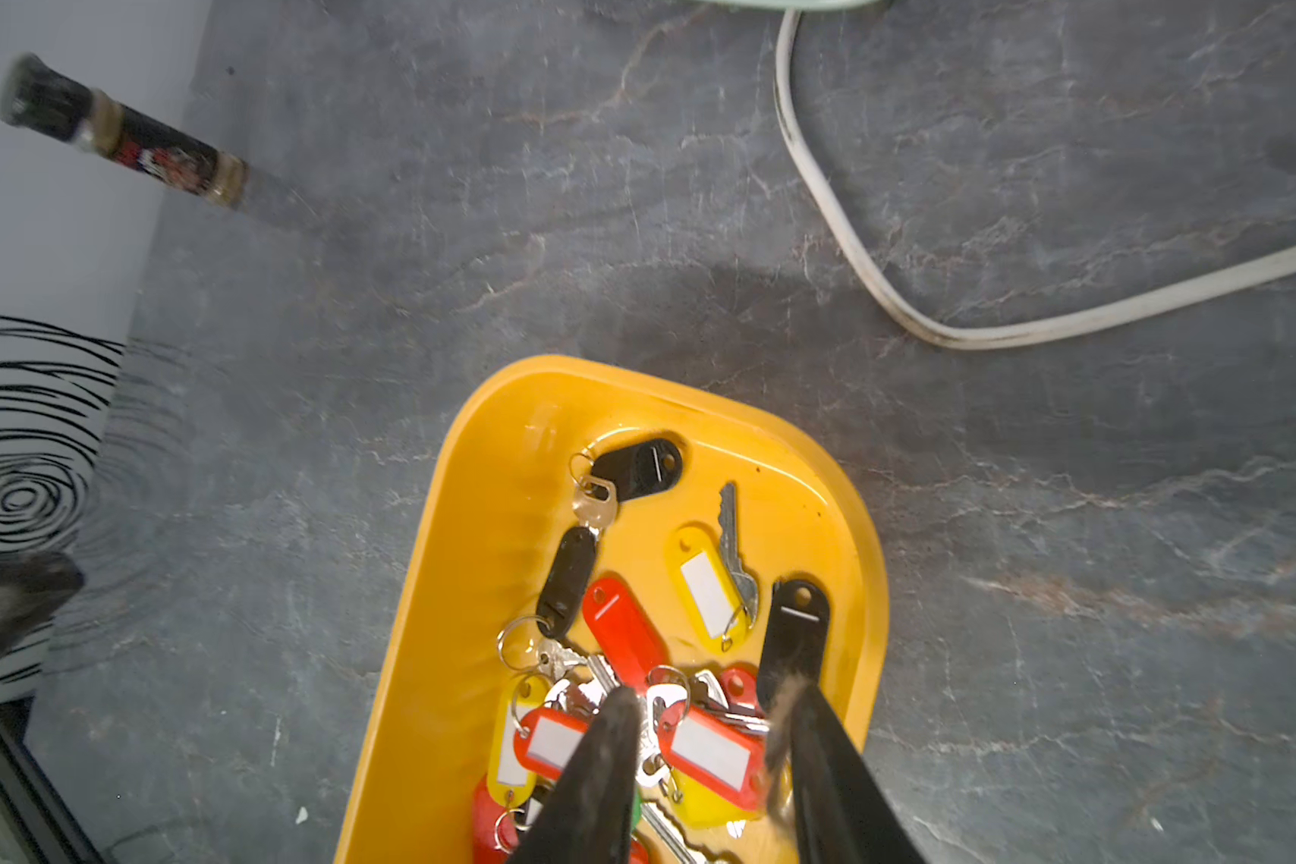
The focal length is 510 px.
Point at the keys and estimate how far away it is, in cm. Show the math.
Location: (621, 633)
Edge pixels: (592, 584), (649, 671)
Size in pixels = √((649 - 592)² + (671 - 584)²) = 104 px
Physical size ≈ 4.2 cm
Depth = focal length × physical size / size in pixels = 510 × 4.2 / 104 = 20.6 cm
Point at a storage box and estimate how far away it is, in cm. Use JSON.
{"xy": [473, 523], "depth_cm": 20.5}
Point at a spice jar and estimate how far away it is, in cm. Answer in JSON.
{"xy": [149, 151], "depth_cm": 35.0}
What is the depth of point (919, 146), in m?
0.199
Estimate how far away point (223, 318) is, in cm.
38.5
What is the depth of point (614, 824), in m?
0.073
